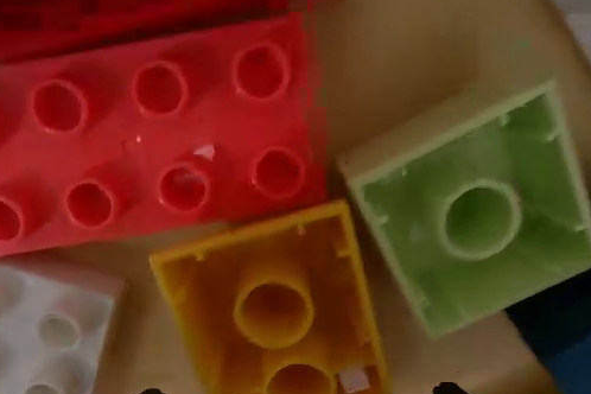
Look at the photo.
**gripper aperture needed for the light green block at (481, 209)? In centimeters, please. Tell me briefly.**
Maybe 3 cm.

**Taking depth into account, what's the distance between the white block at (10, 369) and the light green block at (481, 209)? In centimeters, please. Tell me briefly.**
10 cm

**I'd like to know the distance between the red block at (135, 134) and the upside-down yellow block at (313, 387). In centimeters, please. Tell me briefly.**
My estimate is 6 cm.

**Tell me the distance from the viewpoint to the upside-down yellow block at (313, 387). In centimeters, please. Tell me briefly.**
I'd estimate 9 cm.

